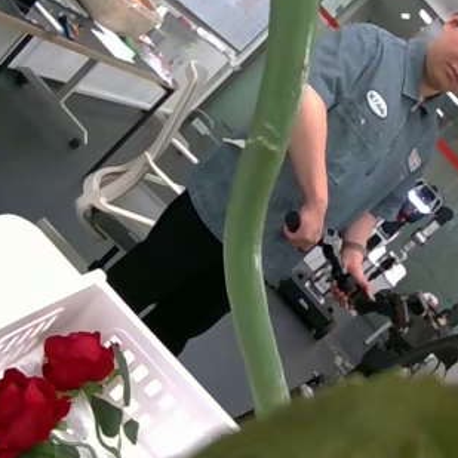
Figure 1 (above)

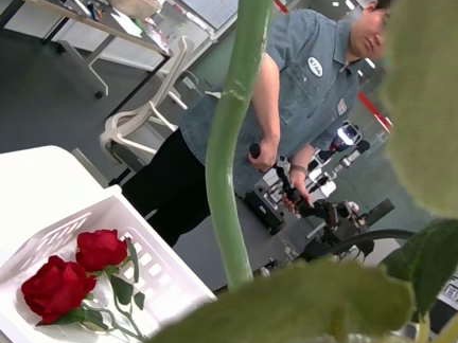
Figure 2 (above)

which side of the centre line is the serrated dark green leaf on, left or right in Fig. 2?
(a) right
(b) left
b
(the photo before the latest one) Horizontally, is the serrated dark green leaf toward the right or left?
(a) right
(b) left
b
